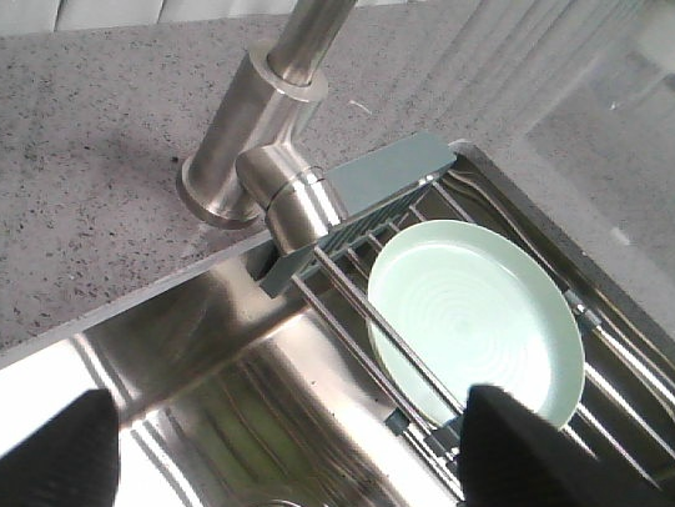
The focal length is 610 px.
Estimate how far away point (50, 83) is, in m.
0.353
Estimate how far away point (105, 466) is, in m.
0.105
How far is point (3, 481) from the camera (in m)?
0.082
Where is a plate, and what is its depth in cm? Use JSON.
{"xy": [495, 311], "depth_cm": 49.8}
